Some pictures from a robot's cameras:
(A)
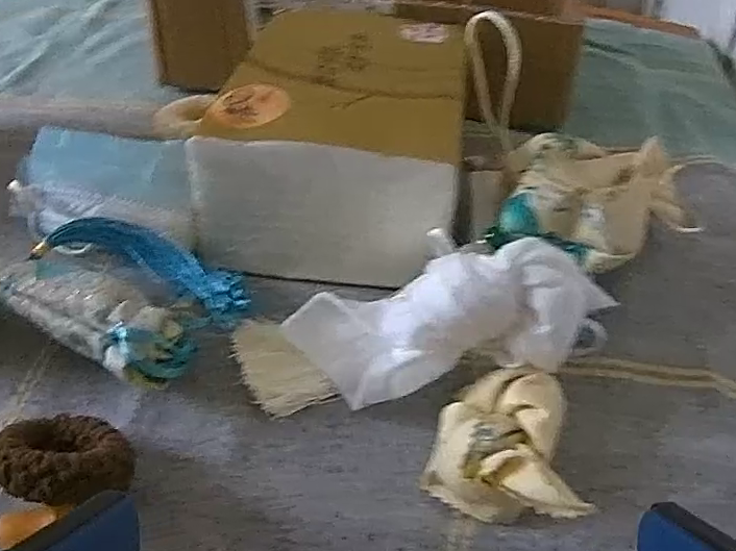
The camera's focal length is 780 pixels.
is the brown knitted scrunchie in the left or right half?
Left
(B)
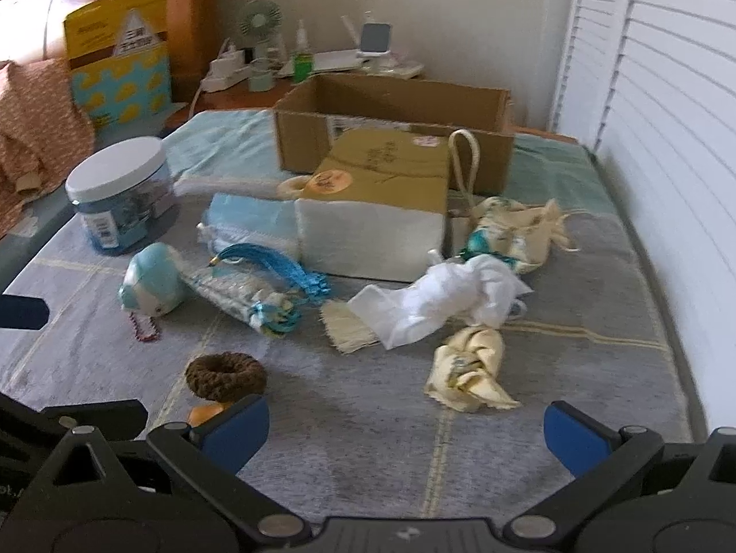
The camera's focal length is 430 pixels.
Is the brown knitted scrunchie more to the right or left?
Left
